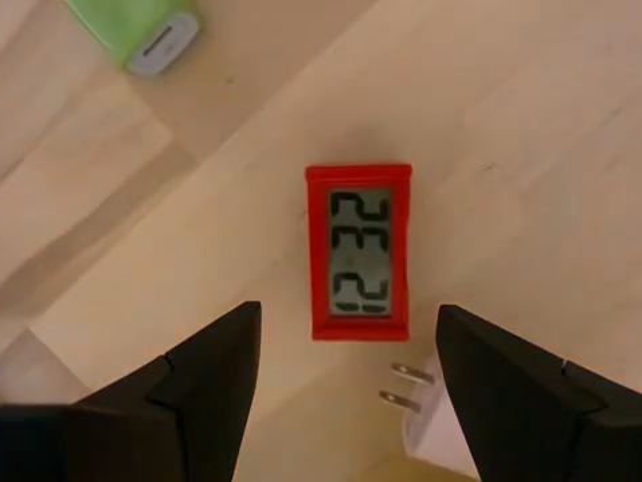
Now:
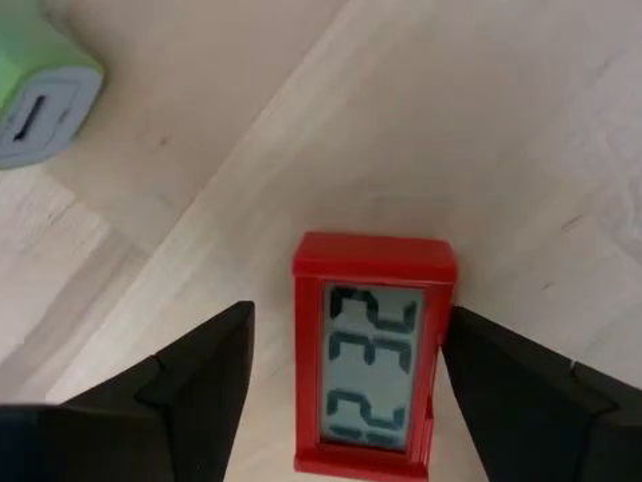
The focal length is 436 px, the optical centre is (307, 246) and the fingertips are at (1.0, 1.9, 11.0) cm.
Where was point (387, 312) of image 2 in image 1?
[369, 207]
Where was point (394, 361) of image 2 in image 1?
[376, 244]
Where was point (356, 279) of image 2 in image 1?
[348, 180]
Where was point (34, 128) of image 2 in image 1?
[155, 49]
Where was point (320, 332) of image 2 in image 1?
[325, 227]
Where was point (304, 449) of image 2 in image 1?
[318, 322]
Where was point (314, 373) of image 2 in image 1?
[323, 260]
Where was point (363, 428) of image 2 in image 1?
[359, 302]
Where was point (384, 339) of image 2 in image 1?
[368, 228]
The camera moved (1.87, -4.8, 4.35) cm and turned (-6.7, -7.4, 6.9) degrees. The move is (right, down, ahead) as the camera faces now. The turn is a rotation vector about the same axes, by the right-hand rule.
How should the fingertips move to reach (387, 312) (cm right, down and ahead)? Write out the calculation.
Same point in image 1: (369, 207)
Lens distortion: small
Corrected for the turn = (369, 207) rotated by (6.7, 7.4, -6.9) degrees = (421, 142)
Disparity in y = 142 - 312 = -170 px
Pixels from centre = 142 - 246 = -104 px
Depth = (focal length * move down - pixels from centre * move ahead) / disparity = (436 * (-4.8) - (-104) * 4.35) / (-170) = (-2092.8 - (-452.4)) / (-170) = -1640.4 / (-170) = 9.6 cm
Right of the camera = (x - centre x) * depth / focal length = (387 - 307) * 9.6 / 436 = 1.8 cm
Down from the camera = (y - centre y) * depth / focal length = (312 - 246) * 9.6 / 436 = 1.5 cm
From the fingertips = (right, down, depth) - fingertips = (1.8, 1.5, 9.6) - (1.0, 1.9, 11.0) = (0.8, -0.4, -1.4) cm
Between the fingers? yes
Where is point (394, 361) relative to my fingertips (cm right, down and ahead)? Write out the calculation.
Same point in image 1: (376, 244)
Lens distortion: small
Corrected for the turn = (376, 244) rotated by (6.7, 7.4, -6.9) degrees = (432, 180)
Disparity in y = 180 - 361 = -181 px
Pixels from centre = 180 - 246 = -66 px
Depth = (focal length * move down - pixels from centre * move ahead) / disparity = (436 * (-4.8) - (-66) * 4.35) / (-181) = (-2092.8 - (-287.1)) / (-181) = -1805.7 / (-181) = 10.0 cm
Right of the camera = (x - centre x) * depth / focal length = (394 - 307) * 10.0 / 436 = 2.0 cm
Down from the camera = (y - centre y) * depth / focal length = (361 - 246) * 10.0 / 436 = 2.6 cm
From the fingertips = (right, down, depth) - fingertips = (2.0, 2.6, 10.0) - (1.0, 1.9, 11.0) = (1.0, 0.7, -1.0) cm
Between the fingers? yes
